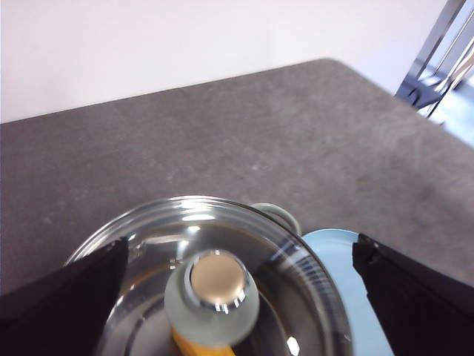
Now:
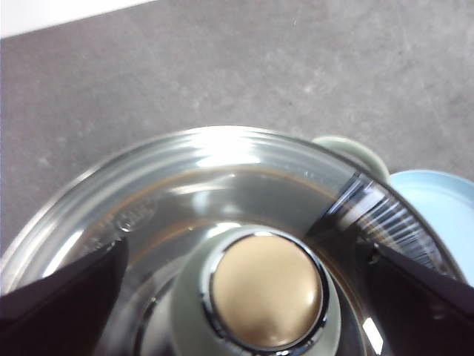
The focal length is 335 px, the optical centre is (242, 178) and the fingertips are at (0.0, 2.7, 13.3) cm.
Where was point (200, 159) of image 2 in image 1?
[175, 216]
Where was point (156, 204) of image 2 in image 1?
[145, 248]
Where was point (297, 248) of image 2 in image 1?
[235, 260]
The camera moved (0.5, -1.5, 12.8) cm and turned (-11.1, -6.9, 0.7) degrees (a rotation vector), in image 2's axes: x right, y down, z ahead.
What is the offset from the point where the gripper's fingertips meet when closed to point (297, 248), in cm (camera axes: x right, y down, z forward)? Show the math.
Same point in image 1: (235, 260)
Lens distortion: small
Without the rotation = (235, 260) rotated by (11.1, 6.9, -0.7) degrees = (276, 194)
Disparity in y = 194 − 248 = -54 px
Pixels from centre = 194 − 178 = 16 px
Depth = (focal length × move down − pixels from centre × move ahead) ÷ disparity = (335 × (-1.5) − 16 × 12.8) ÷ (-54) = (-502.5 − 204.8) ÷ (-54) = -707.3 ÷ (-54) = 13.1 cm
Right of the camera = (x − centre x) × depth ÷ focal length = (297 − 242) × 13.1 ÷ 335 = 2.2 cm
Down from the camera = (y − centre y) × depth ÷ focal length = (248 − 178) × 13.1 ÷ 335 = 2.7 cm
From the fingertips = (right, down, depth) − fingertips = (2.2, 2.7, 13.1) − (0.0, 2.7, 13.3) = (2.2, 0.0, -0.2) cm
Between the fingers? maybe
